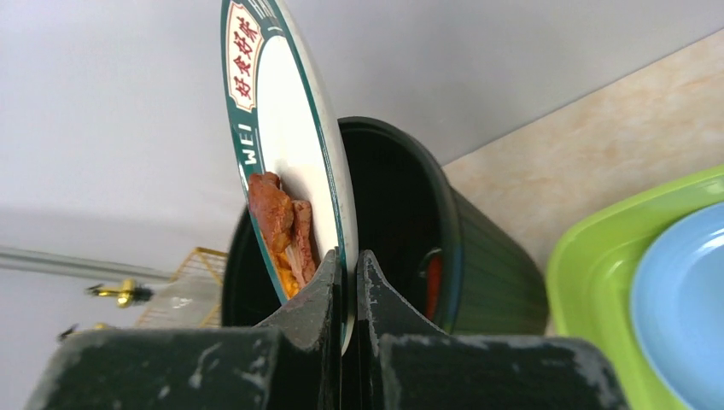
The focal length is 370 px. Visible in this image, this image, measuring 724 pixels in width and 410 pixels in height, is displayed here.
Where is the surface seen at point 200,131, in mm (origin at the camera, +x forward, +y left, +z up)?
(440, 194, 91)

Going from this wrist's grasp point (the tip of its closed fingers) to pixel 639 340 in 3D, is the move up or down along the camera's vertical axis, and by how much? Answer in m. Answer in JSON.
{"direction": "down", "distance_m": 0.095}

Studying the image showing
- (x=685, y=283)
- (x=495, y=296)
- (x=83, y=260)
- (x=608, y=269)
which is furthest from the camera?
(x=83, y=260)

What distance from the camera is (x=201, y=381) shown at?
3.1 centimetres

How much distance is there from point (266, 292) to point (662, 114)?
1.457ft

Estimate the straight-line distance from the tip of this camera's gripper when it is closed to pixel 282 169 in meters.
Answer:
0.10

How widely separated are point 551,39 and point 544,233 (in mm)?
208

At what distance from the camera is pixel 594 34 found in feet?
1.19

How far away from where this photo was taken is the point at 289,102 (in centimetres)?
19.5

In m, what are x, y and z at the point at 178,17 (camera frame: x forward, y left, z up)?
(0.312, 0.156, 0.162)

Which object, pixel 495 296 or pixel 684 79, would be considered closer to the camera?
pixel 495 296

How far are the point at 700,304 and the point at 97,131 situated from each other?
2.079 ft

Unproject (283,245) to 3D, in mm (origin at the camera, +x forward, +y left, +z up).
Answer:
(208, 45, -21)

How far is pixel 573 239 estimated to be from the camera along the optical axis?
0.33 metres

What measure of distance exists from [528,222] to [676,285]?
15.0 centimetres

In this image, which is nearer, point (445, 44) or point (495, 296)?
point (495, 296)

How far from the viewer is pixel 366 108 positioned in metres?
0.43

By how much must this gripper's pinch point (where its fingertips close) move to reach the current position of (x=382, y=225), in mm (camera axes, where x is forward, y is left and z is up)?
(237, -25, 1)

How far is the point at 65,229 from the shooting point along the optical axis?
61.9 centimetres

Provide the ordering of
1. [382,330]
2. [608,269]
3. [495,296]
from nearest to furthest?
[382,330] < [495,296] < [608,269]

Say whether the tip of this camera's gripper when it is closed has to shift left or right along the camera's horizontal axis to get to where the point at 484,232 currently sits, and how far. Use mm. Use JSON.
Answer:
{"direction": "right", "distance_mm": 92}

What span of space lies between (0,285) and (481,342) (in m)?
0.90

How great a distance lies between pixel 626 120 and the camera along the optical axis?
401 millimetres

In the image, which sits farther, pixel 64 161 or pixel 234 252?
pixel 64 161

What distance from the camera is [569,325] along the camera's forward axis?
32.0 centimetres

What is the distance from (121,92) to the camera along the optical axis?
378mm

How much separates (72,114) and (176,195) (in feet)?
0.61
